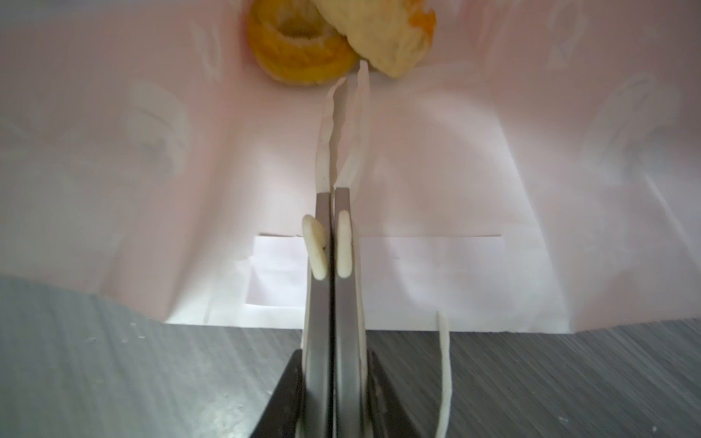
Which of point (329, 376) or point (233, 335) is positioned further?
point (233, 335)

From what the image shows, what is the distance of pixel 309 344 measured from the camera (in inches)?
2.90

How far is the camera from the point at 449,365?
14.0 cm

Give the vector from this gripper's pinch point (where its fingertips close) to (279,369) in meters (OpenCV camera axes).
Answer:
(-0.032, 0.031, 0.051)

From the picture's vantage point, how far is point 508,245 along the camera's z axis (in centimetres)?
15.9

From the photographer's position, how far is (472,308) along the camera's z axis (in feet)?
0.488

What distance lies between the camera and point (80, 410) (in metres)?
0.145

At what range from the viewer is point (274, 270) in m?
0.164

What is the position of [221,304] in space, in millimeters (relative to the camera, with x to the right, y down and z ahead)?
(-73, 51, 160)

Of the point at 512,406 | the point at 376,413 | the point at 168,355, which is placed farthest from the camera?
the point at 168,355

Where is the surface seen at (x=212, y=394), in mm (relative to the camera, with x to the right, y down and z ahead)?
(-71, 94, 143)

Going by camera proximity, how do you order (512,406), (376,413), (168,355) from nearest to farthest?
(376,413) < (512,406) < (168,355)

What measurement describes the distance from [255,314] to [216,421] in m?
0.055

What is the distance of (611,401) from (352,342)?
0.526ft

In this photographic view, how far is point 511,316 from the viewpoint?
0.481 feet

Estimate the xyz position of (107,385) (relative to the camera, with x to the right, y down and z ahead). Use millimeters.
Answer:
(-138, 93, 149)

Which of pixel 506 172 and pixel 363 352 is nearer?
pixel 363 352

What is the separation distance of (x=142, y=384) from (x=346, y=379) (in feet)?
0.494

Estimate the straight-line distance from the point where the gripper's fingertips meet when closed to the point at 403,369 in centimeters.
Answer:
6.8

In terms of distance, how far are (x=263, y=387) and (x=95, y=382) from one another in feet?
0.345

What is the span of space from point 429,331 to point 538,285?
7.3 centimetres

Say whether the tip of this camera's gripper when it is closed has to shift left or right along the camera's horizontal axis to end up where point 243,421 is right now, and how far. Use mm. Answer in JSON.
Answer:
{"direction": "left", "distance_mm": 50}

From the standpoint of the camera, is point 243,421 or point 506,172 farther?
point 506,172

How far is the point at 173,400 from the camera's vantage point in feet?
0.470

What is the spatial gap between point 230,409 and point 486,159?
8.74 inches

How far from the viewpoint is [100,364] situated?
0.153 metres

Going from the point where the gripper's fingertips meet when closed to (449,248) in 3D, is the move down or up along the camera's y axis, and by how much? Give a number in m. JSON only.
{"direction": "up", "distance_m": 0.034}
